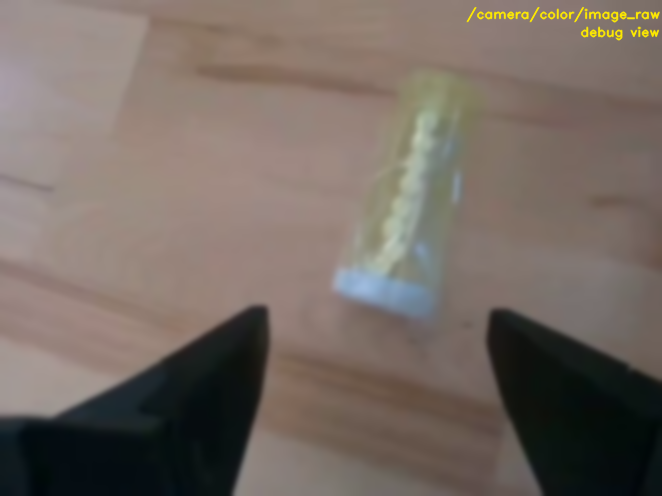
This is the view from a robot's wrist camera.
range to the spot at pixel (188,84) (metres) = 0.15
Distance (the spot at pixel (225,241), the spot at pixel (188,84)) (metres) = 0.06
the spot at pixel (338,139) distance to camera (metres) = 0.14
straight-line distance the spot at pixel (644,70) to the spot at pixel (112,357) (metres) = 0.18
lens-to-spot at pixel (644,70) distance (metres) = 0.13
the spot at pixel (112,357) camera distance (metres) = 0.14
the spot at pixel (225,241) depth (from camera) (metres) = 0.14
